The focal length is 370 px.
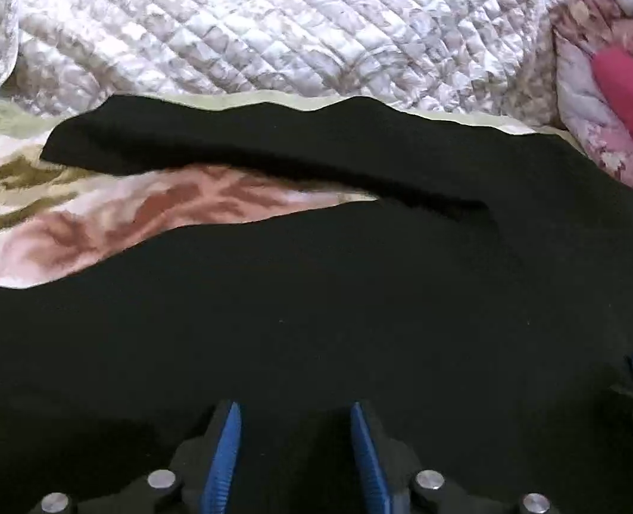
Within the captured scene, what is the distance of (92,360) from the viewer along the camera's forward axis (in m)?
0.120

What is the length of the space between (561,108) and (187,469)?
27.43 inches

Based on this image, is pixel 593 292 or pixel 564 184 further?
pixel 564 184

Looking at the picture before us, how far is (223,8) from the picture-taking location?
380mm

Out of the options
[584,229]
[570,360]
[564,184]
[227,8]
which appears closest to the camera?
[570,360]

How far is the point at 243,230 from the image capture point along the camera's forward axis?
19.3 cm

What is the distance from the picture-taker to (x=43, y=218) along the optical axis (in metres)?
0.203

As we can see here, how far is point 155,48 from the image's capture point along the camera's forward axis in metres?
0.384

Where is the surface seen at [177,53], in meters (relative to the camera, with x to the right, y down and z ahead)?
(-0.169, -0.268, 0.395)

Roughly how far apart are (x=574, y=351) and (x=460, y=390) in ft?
0.250

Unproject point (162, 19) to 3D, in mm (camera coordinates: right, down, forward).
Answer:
(-186, -314, 368)

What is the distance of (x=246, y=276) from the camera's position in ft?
0.541

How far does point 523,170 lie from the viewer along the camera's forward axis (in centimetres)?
29.4

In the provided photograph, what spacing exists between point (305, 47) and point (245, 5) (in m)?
0.099

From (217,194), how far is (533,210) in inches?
8.93

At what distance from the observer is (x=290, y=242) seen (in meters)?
0.189

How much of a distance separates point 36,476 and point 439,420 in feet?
0.494

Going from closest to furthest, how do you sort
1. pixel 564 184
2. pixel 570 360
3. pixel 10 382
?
pixel 10 382, pixel 570 360, pixel 564 184

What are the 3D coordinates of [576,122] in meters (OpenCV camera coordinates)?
(0.431, -0.242, 0.469)

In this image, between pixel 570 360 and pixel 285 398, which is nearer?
pixel 285 398

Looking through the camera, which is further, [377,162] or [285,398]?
[377,162]

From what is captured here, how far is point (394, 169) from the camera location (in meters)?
0.242

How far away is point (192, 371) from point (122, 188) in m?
0.191
